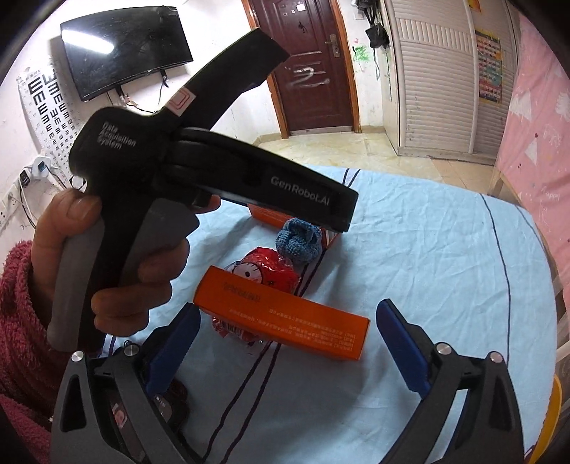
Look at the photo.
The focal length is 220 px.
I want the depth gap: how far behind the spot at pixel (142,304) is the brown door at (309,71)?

1.635 m

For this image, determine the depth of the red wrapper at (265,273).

0.136 m

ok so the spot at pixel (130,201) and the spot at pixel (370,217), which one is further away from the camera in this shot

the spot at pixel (370,217)

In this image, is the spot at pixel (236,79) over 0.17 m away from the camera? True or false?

false

